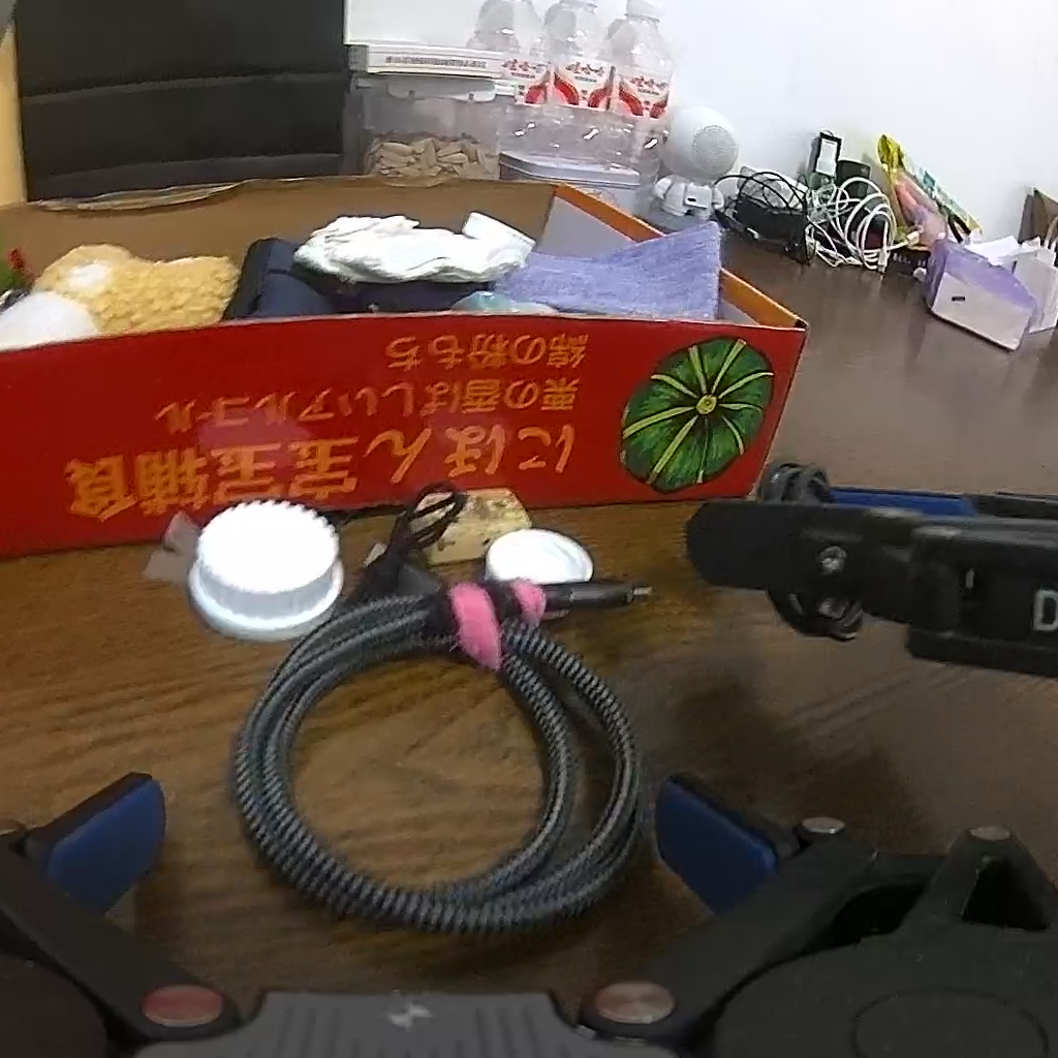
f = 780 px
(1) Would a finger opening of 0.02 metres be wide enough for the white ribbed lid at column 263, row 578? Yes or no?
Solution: no
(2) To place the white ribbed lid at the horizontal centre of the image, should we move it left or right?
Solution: right
